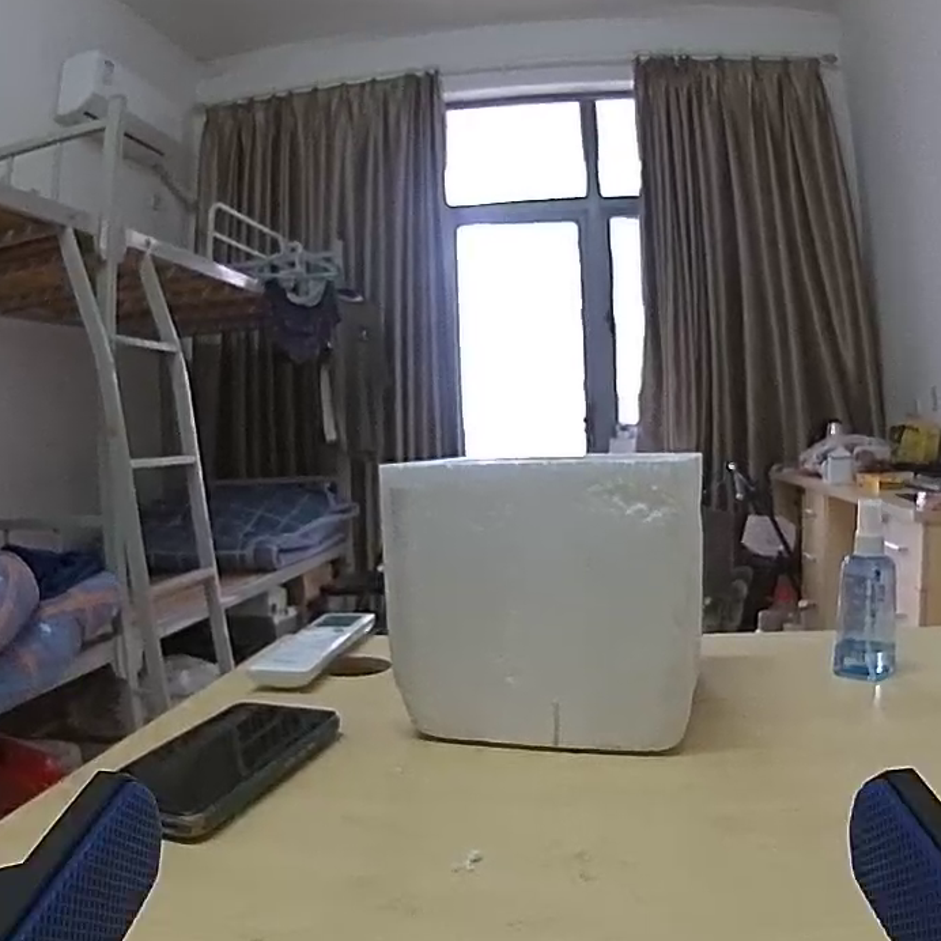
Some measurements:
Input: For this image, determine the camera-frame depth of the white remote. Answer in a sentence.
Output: In camera coordinates, the white remote has a depth of 0.613 metres.
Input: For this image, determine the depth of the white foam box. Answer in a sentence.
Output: In camera coordinates, the white foam box has a depth of 0.454 metres.
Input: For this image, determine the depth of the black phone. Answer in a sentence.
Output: In camera coordinates, the black phone has a depth of 0.408 metres.
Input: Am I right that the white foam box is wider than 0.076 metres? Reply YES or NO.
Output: YES
